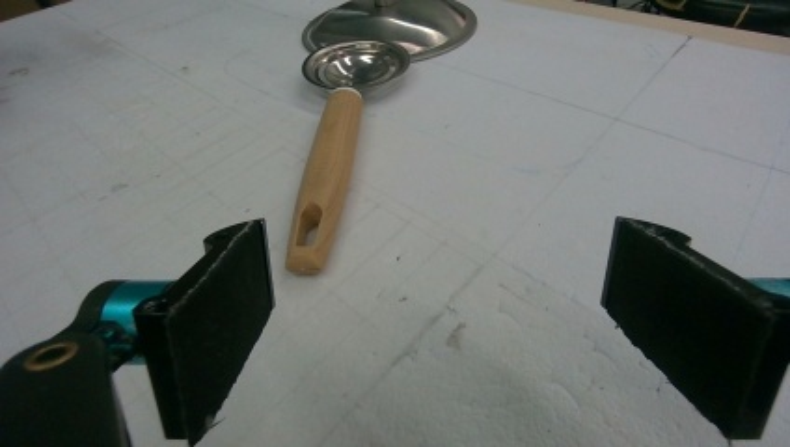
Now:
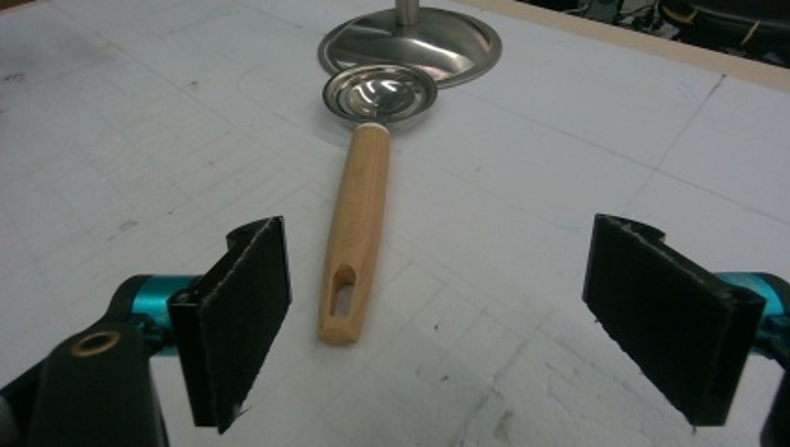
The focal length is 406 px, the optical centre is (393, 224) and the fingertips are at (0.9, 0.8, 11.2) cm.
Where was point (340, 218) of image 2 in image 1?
[310, 167]
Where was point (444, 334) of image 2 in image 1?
[405, 263]
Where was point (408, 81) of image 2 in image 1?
[385, 55]
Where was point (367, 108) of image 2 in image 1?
[344, 79]
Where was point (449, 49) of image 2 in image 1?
[425, 25]
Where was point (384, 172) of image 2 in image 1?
[355, 128]
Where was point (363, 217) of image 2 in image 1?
[331, 164]
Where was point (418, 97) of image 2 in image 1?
[392, 68]
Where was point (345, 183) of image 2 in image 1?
[318, 139]
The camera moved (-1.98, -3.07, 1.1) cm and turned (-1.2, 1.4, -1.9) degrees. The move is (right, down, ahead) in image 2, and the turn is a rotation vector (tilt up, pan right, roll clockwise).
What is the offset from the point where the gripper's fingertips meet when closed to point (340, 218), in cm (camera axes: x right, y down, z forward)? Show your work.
In image 1: (310, 167)
Lens distortion: small
Without the rotation = (310, 167) rotated by (1.2, -1.4, 1.9) degrees = (301, 155)
Shift in y = 155 - 218 = -63 px
Pixels from centre = 155 - 224 = -69 px
Depth = (focal length * move down - pixels from centre * move ahead) / shift = (406 * (-3.07) - (-69) * 1.1) / (-63) = (-1246.42 - (-75.9)) / (-63) = -1170.52 / (-63) = 18.6 cm
Right of the camera = (x - centre x) * depth / focal length = (340 - 393) * 18.6 / 406 = -2.4 cm
Down from the camera = (y - centre y) * depth / focal length = (218 - 224) * 18.6 / 406 = -0.3 cm
From the fingertips = (right, down, depth) - fingertips = (-2.4, -0.3, 18.6) - (0.9, 0.8, 11.2) = (-3.3, -1.1, 7.4) cm
Between the fingers? no
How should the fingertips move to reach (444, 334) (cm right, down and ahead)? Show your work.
In image 1: (405, 263)
Lens distortion: small
Without the rotation = (405, 263) rotated by (1.2, -1.4, 1.9) degrees = (394, 255)
Shift in y = 255 - 334 = -79 px
Pixels from centre = 255 - 224 = 31 px
Depth = (focal length * move down - pixels from centre * move ahead) / shift = (406 * (-3.07) - 31 * 1.1) / (-79) = (-1246.42 - 34.1) / (-79) = -1280.52 / (-79) = 16.2 cm
Right of the camera = (x - centre x) * depth / focal length = (444 - 393) * 16.2 / 406 = 2.0 cm
Down from the camera = (y - centre y) * depth / focal length = (334 - 224) * 16.2 / 406 = 4.4 cm
From the fingertips = (right, down, depth) - fingertips = (2.0, 4.4, 16.2) - (0.9, 0.8, 11.2) = (1.1, 3.6, 5.0) cm
Between the fingers? no
